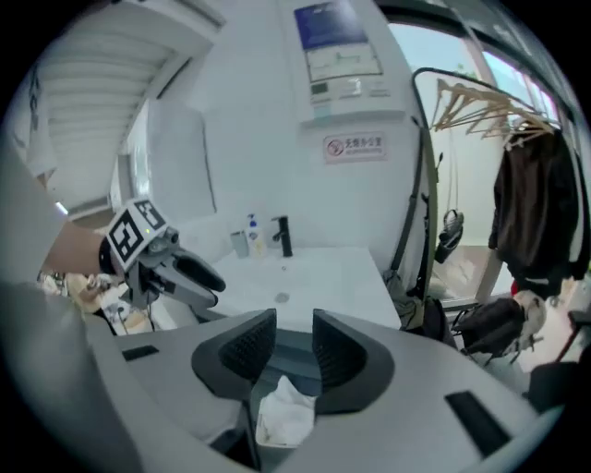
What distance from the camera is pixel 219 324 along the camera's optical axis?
0.225ft

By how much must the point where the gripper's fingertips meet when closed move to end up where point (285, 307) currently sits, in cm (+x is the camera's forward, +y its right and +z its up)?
(22.1, -1.8, -11.4)

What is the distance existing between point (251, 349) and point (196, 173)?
902 millimetres

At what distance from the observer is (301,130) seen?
516mm

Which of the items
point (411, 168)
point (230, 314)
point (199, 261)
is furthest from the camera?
point (411, 168)

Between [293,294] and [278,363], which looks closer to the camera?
[293,294]

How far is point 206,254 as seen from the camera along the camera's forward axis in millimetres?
645

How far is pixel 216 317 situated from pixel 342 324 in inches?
17.06

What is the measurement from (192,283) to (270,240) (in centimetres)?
57.3

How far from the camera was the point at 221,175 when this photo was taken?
708 mm

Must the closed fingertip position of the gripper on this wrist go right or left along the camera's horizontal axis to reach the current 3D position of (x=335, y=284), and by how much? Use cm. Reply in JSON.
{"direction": "right", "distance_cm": 12.5}

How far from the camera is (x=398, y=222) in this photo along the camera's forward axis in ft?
1.657

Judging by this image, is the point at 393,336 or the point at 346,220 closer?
the point at 393,336

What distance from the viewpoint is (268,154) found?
596 millimetres

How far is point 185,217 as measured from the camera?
0.603 meters

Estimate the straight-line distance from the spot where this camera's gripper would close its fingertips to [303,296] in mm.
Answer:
282

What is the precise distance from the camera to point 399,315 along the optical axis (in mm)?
393

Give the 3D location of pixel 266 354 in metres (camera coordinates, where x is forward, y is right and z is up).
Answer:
(0.089, -0.023, -0.088)

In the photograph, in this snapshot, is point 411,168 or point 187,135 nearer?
point 411,168

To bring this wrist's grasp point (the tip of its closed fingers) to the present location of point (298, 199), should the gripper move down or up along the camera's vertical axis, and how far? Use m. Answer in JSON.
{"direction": "up", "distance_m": 0.241}

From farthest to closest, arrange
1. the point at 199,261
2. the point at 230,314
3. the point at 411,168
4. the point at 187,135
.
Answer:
the point at 187,135
the point at 411,168
the point at 230,314
the point at 199,261

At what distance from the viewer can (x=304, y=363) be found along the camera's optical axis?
42.4 cm

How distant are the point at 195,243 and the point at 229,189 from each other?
34.7 centimetres

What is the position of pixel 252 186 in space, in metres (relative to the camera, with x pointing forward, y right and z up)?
(0.672, -0.223, 0.278)

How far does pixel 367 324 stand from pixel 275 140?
2.375 feet

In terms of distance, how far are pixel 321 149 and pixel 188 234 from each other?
2.325 feet

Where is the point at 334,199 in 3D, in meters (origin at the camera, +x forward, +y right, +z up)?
(0.571, 0.166, 0.176)
